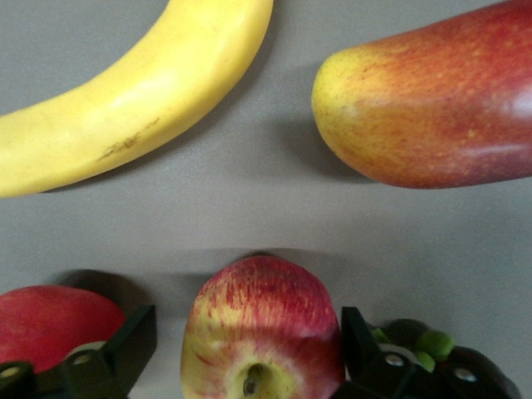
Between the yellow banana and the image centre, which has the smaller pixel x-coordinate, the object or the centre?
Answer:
the object
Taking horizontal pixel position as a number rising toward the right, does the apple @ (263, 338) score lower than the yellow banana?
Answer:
no
